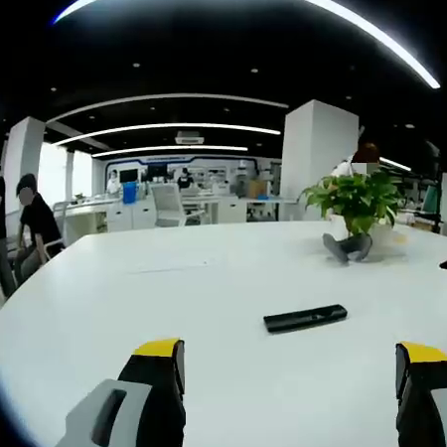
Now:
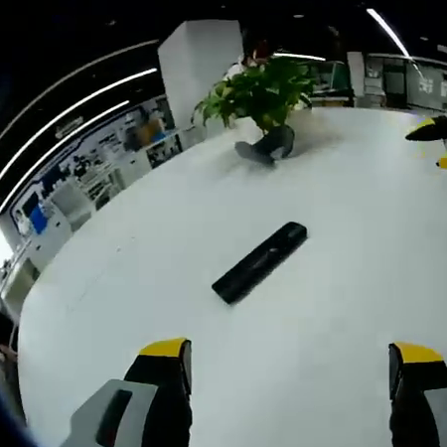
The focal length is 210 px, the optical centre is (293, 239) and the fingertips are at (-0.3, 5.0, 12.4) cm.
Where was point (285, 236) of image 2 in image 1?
[330, 312]
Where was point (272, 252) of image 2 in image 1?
[317, 317]
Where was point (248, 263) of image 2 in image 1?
[296, 315]
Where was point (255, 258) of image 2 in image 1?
[302, 315]
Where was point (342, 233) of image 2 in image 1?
[373, 325]
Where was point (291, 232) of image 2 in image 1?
[335, 311]
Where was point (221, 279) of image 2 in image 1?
[272, 316]
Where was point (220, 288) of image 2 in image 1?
[269, 320]
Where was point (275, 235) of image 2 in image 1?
[323, 308]
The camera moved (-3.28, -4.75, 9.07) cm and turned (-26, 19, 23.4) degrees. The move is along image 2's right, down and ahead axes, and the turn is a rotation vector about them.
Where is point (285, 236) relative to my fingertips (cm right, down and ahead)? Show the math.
Match in image 1: (330, 312)
Lens distortion: small
Without the rotation = (330, 312) rotated by (26, -19, -23.4) degrees = (266, 210)
Parallax in y = 210 − 236 = -26 px
Pixels from centre = 210 − 239 = -29 px
Depth = (focal length × move down − pixels from centre × move ahead) ÷ parallax = (210 × (-4.75) − (-29) × 9.07) ÷ (-26) = (-997.5 − (-263.03)) ÷ (-26) = -734.47 ÷ (-26) = 28.2 cm
Right of the camera = (x − centre x) × depth ÷ focal length = (285 − 293) × 28.2 ÷ 210 = -1.1 cm
Down from the camera = (y − centre y) × depth ÷ focal length = (236 − 239) × 28.2 ÷ 210 = -0.4 cm
Offset = (right, down, depth) − fingertips = (-1.1, -0.4, 28.2) − (-0.3, 5.0, 12.4) = (-0.8, -5.4, 15.8) cm
Between the fingers? no
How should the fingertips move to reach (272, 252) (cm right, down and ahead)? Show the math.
Match in image 1: (317, 317)
Lens distortion: too large to triangulate
Depth ≈ 27.4 cm
Right of the camera = (x − centre x) × depth ÷ focal length = (272 − 293) × 27.4 ÷ 210 = -2.7 cm
Down from the camera = (y − centre y) × depth ÷ focal length = (252 − 239) × 27.4 ÷ 210 = 1.7 cm
Offset = (right, down, depth) − fingertips = (-2.7, 1.7, 27.4) − (-0.3, 5.0, 12.4) = (-2.4, -3.3, 15.0) cm
Between the fingers? no
